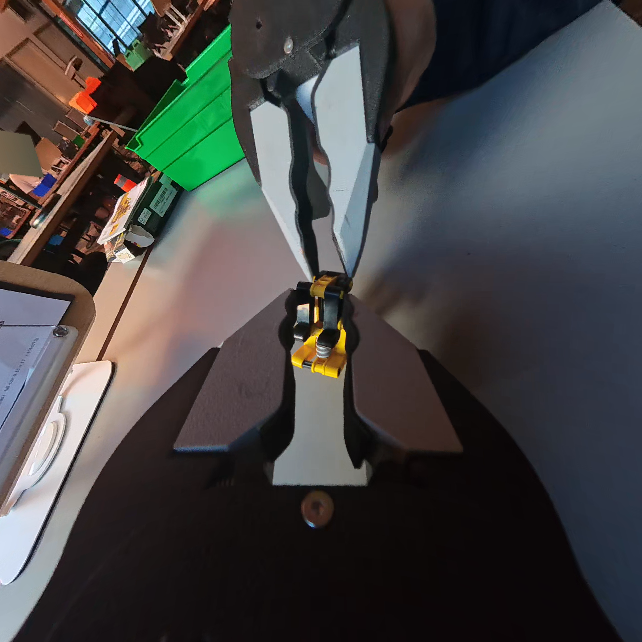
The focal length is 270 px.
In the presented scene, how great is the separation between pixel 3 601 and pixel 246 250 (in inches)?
16.34

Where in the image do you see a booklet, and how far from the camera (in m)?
(124,213), 0.475 m

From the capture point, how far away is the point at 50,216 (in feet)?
4.584

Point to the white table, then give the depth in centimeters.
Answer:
(486, 243), 15.9 centimeters

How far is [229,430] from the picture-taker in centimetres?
6.8

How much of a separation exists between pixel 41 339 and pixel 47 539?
196 millimetres

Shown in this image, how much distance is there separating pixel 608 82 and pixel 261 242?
27.7 centimetres

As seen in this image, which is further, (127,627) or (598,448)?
(598,448)

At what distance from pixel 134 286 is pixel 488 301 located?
0.495m

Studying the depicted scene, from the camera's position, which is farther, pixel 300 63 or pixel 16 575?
pixel 16 575

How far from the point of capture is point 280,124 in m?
0.145

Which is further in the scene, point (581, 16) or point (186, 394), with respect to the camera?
point (581, 16)

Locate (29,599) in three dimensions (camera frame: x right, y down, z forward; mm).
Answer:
(-258, 247, 238)

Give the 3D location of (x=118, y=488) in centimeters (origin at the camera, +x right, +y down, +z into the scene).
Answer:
(-4.2, 3.5, 5.6)

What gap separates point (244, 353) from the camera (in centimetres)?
9.2

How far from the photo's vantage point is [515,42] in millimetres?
200

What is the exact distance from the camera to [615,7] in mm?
180

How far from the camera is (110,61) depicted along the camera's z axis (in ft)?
15.294

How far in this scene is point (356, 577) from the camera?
42 mm
